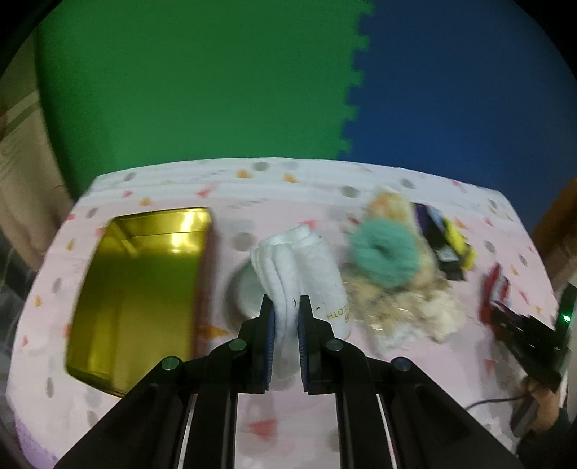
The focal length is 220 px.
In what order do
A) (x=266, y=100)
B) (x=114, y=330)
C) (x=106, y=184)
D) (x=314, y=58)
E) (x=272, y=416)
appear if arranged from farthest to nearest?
(x=106, y=184)
(x=266, y=100)
(x=314, y=58)
(x=114, y=330)
(x=272, y=416)

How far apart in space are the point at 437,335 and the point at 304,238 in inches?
8.95

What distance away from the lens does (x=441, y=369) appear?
18.7 cm

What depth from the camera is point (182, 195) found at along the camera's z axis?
355mm

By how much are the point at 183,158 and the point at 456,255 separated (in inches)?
20.40

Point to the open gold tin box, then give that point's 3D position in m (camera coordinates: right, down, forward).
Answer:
(141, 281), at (-0.196, 0.049, 0.250)

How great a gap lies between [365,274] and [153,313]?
25.6 cm

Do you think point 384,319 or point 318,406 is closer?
point 318,406

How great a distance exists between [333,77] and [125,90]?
0.417m

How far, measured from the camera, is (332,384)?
0.062 m

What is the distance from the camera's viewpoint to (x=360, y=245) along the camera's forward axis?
0.801 feet

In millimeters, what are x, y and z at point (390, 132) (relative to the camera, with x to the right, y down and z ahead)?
(208, -227, 375)

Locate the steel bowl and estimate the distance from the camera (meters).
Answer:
[245, 288], 0.211 meters

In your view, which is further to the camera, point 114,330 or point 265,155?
point 265,155

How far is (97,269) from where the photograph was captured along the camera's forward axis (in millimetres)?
221

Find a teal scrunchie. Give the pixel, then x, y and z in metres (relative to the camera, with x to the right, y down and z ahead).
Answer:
[384, 254], at (0.108, 0.010, 0.232)

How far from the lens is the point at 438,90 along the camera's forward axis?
27.8cm

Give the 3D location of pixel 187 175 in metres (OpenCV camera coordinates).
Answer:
(-0.195, -0.137, 0.391)

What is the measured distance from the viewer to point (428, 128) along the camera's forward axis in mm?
350

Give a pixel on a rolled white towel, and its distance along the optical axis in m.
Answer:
(299, 263), 0.123 m

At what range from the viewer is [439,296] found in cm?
22.1
